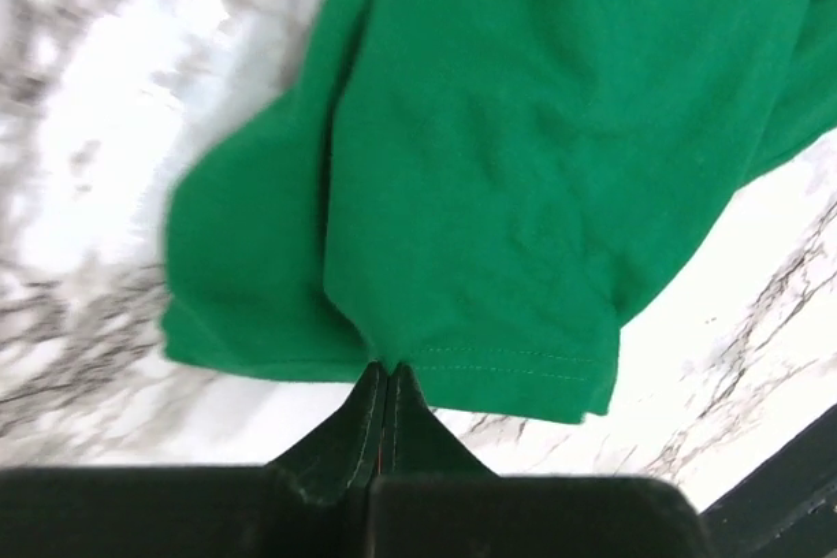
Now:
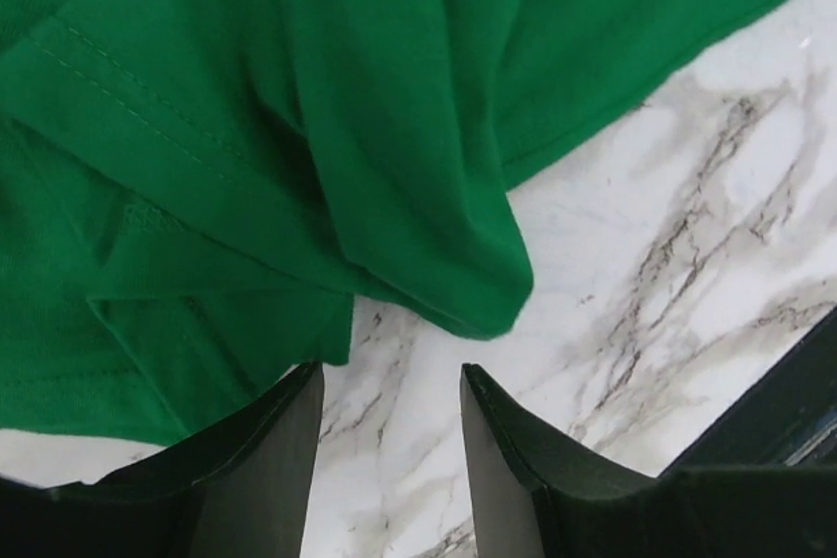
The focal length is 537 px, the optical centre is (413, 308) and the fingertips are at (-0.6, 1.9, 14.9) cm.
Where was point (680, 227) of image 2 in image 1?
[797, 263]
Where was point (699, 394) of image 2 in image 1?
[787, 411]
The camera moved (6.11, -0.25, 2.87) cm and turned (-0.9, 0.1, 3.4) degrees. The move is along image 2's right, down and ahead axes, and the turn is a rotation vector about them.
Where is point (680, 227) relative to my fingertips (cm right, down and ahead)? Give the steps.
Same point in image 1: (797, 263)
Lens distortion: small
With the camera's turn undone = (797, 263) rotated by (0.9, -0.1, -3.4) degrees = (793, 232)
Shift in x = 793 - 680 = 113 px
Pixels from centre = 793 - 413 = 380 px
Depth = (focal length * move right - pixels from centre * move ahead) / shift = (537 * 6.11 - 380 * 2.87) / 113 = (3281.07 - 1090.6) / 113 = 2190.47 / 113 = 19.4 cm
Right of the camera = (x - centre x) * depth / focal length = (680 - 413) * 19.4 / 537 = 9.6 cm
Down from the camera = (y - centre y) * depth / focal length = (227 - 308) * 19.4 / 537 = -2.9 cm
From the fingertips = (right, down, depth) - fingertips = (9.6, -2.9, 19.4) - (-0.6, 1.9, 14.9) = (10.2, -4.8, 4.5) cm
Between the fingers? no
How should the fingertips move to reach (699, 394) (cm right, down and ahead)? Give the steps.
Same point in image 1: (787, 411)
Lens distortion: small
With the camera's turn undone = (787, 411) rotated by (0.9, -0.1, -3.4) degrees = (790, 380)
Shift in x = 790 - 699 = 91 px
Pixels from centre = 790 - 413 = 377 px
Depth = (focal length * move right - pixels from centre * move ahead) / shift = (537 * 6.11 - 377 * 2.87) / 91 = (3281.07 - 1081.99) / 91 = 2199.08 / 91 = 24.2 cm
Right of the camera = (x - centre x) * depth / focal length = (699 - 413) * 24.2 / 537 = 12.9 cm
Down from the camera = (y - centre y) * depth / focal length = (394 - 308) * 24.2 / 537 = 3.9 cm
From the fingertips = (right, down, depth) - fingertips = (12.9, 3.9, 24.2) - (-0.6, 1.9, 14.9) = (13.5, 2.0, 9.3) cm
Between the fingers? no
